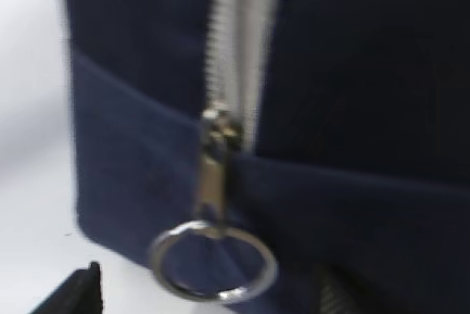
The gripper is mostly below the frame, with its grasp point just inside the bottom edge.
Before grasping the bag seen at (x=399, y=67), what lateral and vertical alignment move is needed? Give it in cm. -> 3.4 cm right and 5.4 cm up
